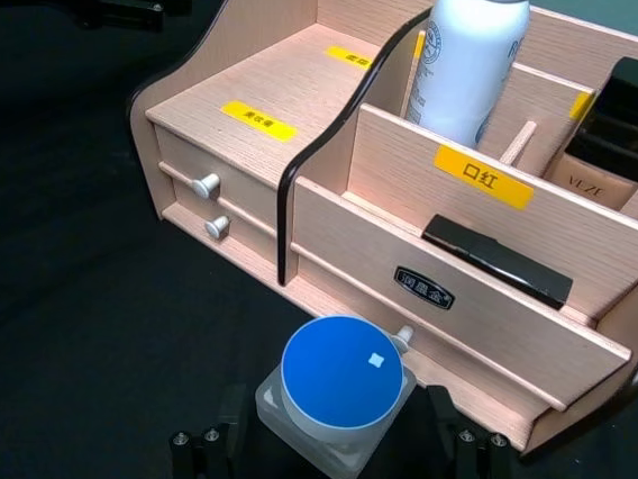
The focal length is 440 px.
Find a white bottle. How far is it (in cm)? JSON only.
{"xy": [470, 57], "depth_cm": 19.8}
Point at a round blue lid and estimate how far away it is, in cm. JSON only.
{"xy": [340, 383], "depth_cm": 18.8}
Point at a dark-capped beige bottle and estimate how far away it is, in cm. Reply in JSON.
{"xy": [621, 125], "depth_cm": 19.4}
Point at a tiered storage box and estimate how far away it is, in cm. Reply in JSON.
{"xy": [285, 115], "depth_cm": 26.4}
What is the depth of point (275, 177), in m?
0.23
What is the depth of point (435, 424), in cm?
14.6
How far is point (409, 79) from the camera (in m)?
0.27
